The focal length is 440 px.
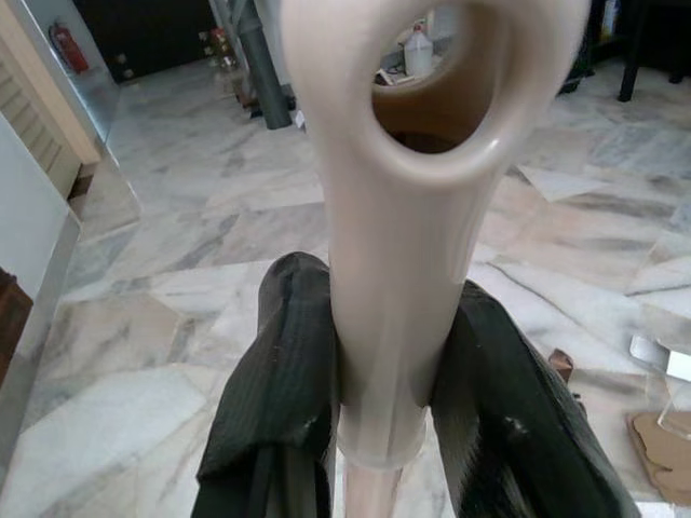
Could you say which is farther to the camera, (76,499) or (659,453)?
(76,499)

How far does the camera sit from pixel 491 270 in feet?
3.678

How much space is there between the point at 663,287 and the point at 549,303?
0.829 ft

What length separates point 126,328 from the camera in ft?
3.987

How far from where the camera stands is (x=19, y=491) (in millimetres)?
895

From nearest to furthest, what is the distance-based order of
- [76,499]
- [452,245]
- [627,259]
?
[452,245] < [76,499] < [627,259]

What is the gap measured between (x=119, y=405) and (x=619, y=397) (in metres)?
1.054

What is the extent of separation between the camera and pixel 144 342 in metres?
1.156

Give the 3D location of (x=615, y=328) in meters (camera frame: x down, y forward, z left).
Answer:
(0.153, 0.924, -0.570)

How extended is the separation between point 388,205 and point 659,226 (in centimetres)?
135.3

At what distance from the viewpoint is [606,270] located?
1.052 m

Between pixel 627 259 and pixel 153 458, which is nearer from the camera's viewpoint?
pixel 153 458

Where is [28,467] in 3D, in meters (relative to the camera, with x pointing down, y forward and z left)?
(0.448, 0.933, 0.672)

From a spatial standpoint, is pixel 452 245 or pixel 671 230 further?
pixel 671 230

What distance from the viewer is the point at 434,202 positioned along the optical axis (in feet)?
0.180

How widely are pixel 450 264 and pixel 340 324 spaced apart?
0.021 m

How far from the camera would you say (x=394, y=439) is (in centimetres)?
9.3

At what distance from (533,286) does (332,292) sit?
1.085 metres

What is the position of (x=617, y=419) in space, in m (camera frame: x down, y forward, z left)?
(0.293, 0.785, -0.487)

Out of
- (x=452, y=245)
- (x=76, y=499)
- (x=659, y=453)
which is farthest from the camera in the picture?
(x=76, y=499)

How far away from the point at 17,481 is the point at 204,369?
1.361 ft

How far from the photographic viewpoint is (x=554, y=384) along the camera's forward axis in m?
0.064

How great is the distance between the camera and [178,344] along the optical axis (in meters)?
1.129
